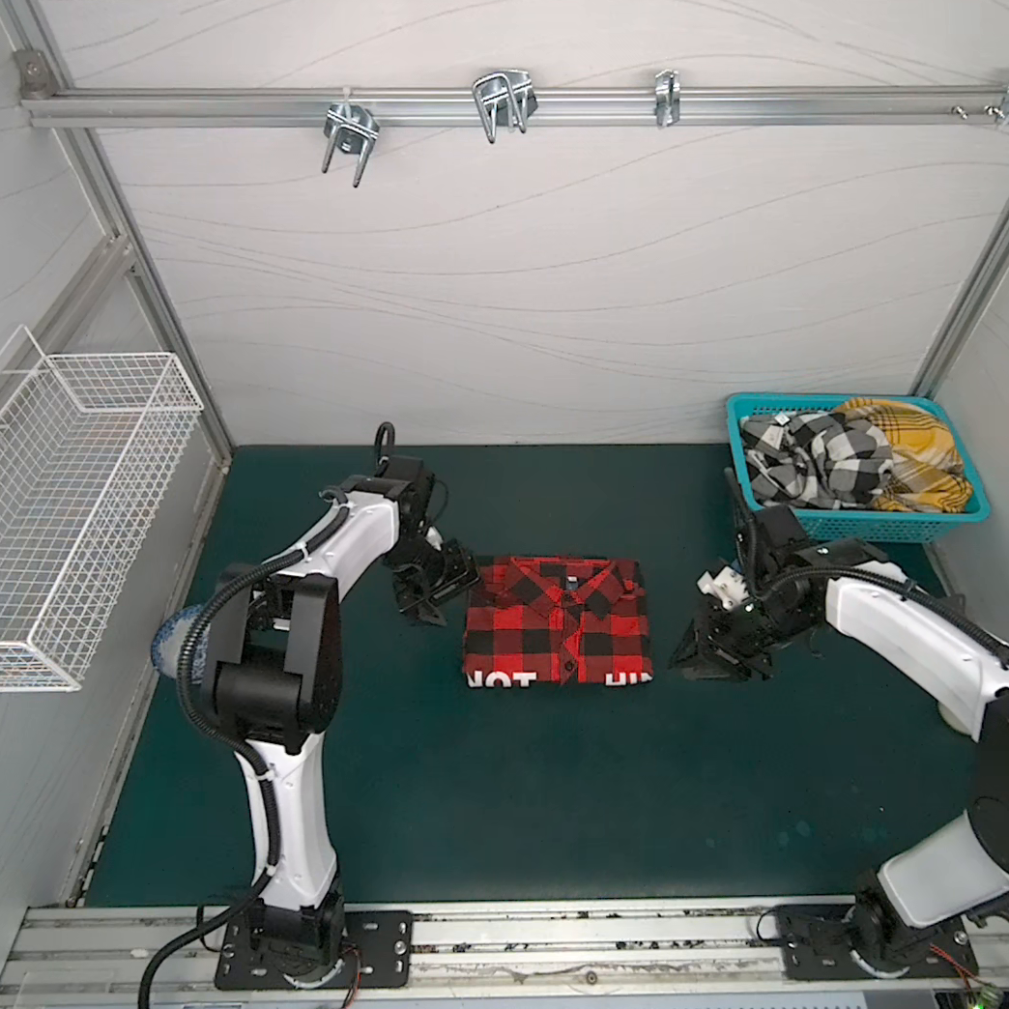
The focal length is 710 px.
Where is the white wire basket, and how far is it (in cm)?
(14, 552), 70.2 cm
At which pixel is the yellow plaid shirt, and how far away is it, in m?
(927, 472), 1.070 m
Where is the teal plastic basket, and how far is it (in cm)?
(856, 467), 105.3 cm
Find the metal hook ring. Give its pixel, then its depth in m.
(668, 113), 0.805 m
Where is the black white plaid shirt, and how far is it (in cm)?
(855, 456), 106.5 cm
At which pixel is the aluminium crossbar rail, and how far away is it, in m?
(943, 104), 0.819 m
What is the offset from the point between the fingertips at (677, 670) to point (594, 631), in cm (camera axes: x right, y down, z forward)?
-9.2, -2.8, 10.6
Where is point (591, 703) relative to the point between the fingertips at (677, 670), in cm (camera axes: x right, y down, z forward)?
-9.7, 6.4, 8.9
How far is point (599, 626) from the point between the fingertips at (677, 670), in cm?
15.2
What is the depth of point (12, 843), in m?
0.755
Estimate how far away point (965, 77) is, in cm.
83.5
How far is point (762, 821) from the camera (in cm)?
84.0
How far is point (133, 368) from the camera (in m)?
0.784
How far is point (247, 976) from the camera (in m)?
0.729
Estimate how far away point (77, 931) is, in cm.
77.6
